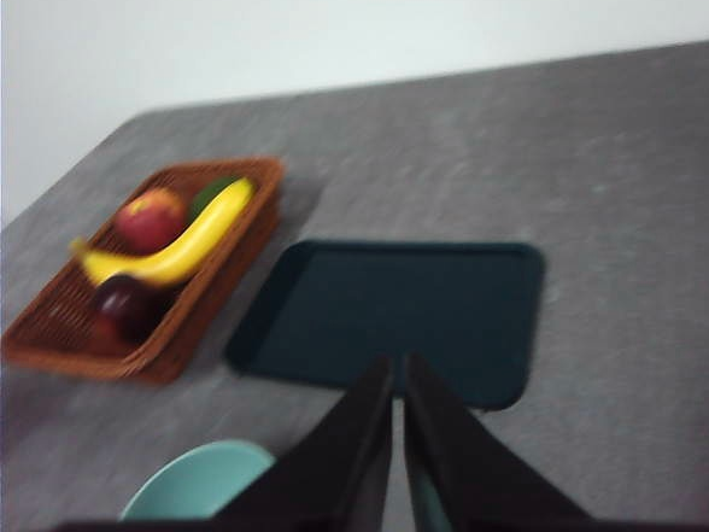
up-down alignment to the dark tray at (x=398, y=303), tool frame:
Down 15.2 cm.
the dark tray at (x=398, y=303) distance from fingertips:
35.5 cm.
